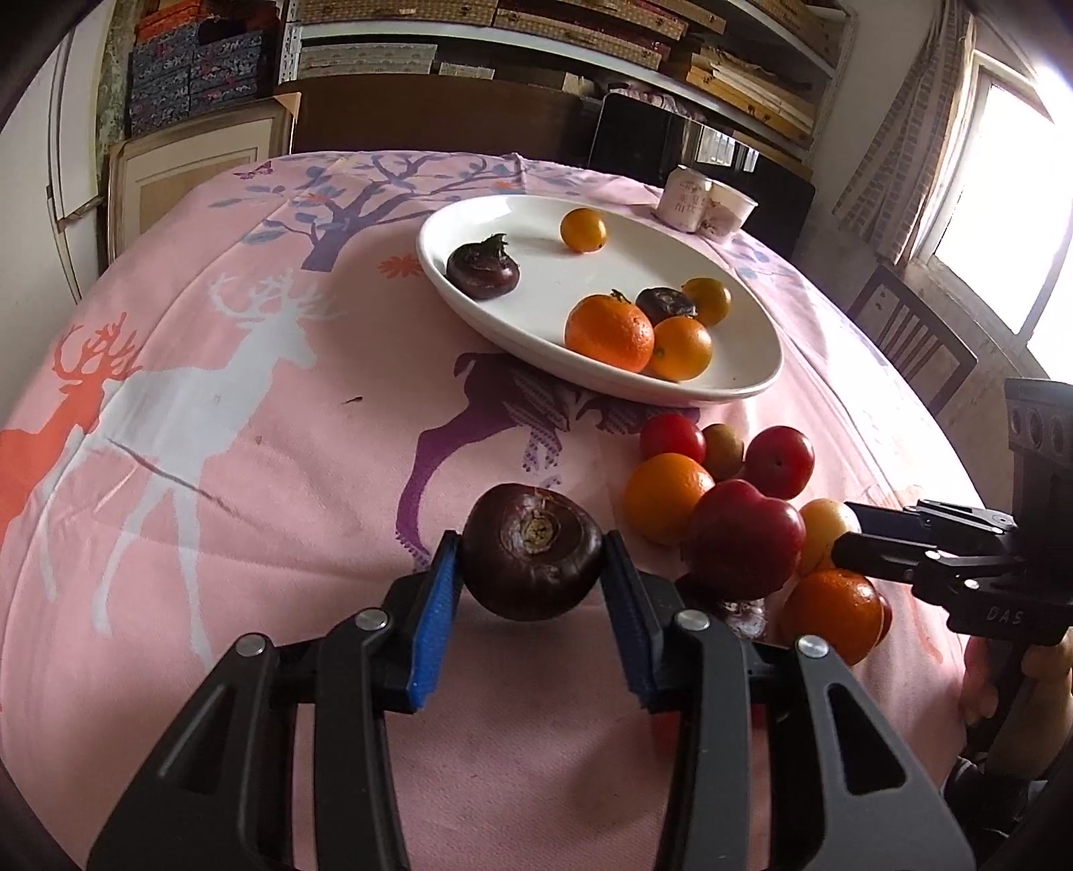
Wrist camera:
**Question:** Quick check: width of the dark fruit at x=530, y=545? A rough figure will do. Answer in a sentence.
**Answer:** The width of the dark fruit at x=530, y=545 is 4 centimetres.

**Question:** So which is further, the can at x=683, y=201 or the small orange at x=664, y=488? Answer in a sentence.
**Answer:** In terms of distance to the camera, between the can at x=683, y=201 and the small orange at x=664, y=488 the larger belongs to the can.

**Question:** Measure how far the small orange at x=664, y=488 and the tangerine at x=836, y=606 are from each other. A rough figure will do. Answer in a sentence.
**Answer:** Taking depth into account, the small orange at x=664, y=488 and the tangerine at x=836, y=606 are 8 centimetres apart.

**Question:** What's the camera's distance to the tangerine at x=836, y=606? A rough figure will do. Answer in a sentence.
**Answer:** The camera is separated from the tangerine at x=836, y=606 by 11 centimetres.

